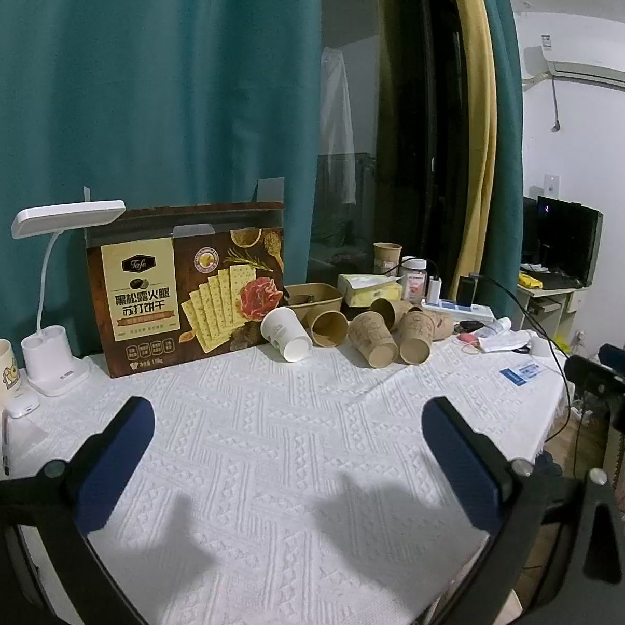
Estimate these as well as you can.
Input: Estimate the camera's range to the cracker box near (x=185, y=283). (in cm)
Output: about 48.9cm
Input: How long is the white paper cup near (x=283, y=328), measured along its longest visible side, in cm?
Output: about 10.3cm
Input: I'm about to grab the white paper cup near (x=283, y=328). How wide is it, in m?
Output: about 0.061m
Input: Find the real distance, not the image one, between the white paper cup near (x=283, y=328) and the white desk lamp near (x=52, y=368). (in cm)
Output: about 41.0cm
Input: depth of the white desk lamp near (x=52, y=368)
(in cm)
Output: about 41.6cm
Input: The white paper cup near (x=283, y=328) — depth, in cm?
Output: about 55.0cm
